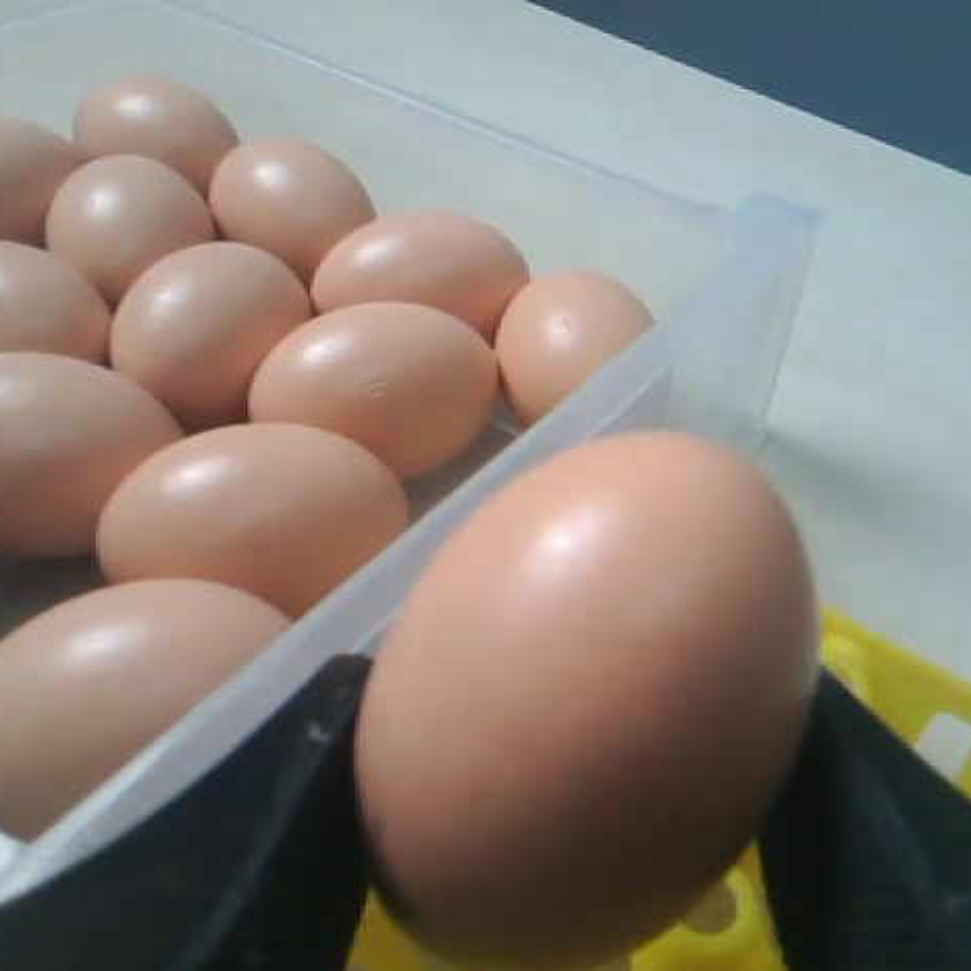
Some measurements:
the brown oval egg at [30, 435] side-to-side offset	Left by 0.11 metres
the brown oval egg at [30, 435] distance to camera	0.21 metres
